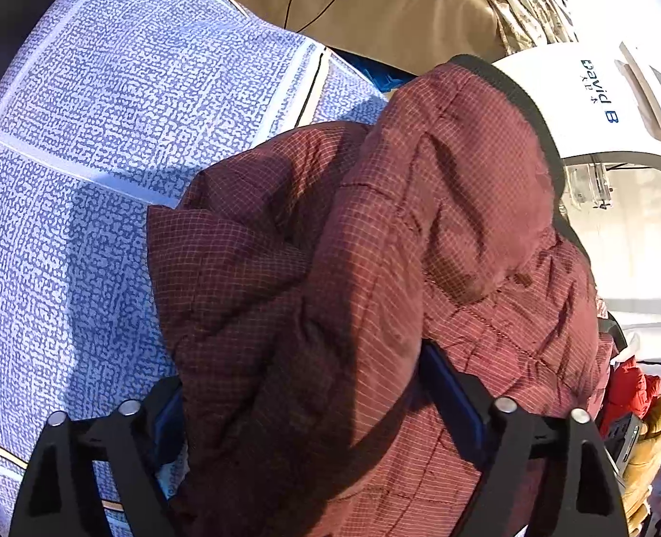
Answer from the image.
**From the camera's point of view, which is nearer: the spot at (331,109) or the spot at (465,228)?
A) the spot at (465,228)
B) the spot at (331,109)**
A

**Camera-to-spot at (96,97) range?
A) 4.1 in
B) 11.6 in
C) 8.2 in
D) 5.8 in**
A

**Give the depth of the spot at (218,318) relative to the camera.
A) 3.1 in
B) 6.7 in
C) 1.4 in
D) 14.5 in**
A

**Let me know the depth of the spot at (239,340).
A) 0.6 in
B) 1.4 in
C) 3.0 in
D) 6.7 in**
C

